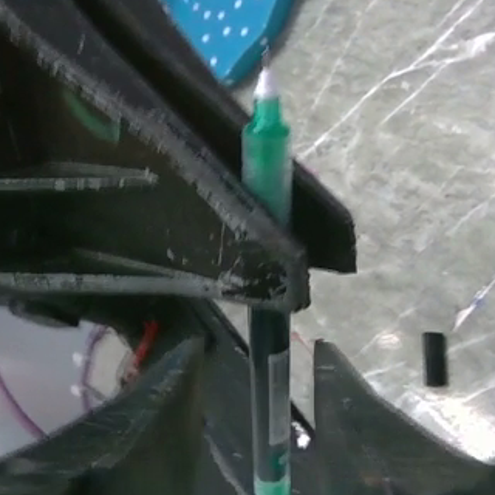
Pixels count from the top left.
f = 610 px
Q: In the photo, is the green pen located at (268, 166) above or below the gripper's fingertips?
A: Above
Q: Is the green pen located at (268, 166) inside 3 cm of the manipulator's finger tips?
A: No
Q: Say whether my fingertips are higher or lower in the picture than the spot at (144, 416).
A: Higher
